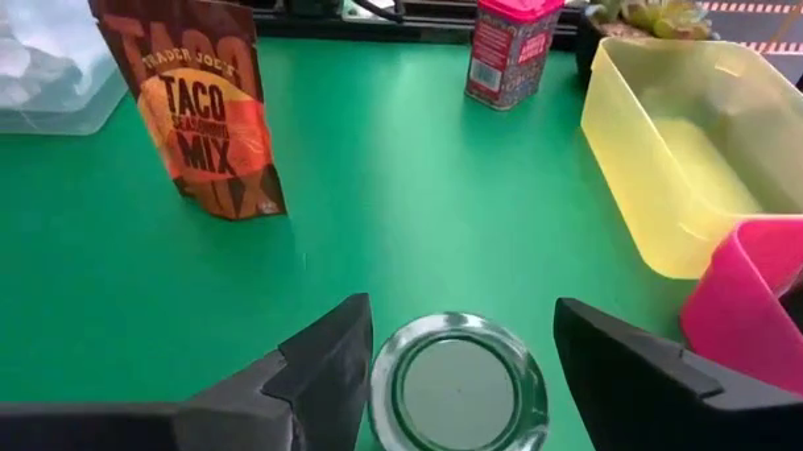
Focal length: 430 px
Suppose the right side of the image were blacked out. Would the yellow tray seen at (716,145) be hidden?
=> yes
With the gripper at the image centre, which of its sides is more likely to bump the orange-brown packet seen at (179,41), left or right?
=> left
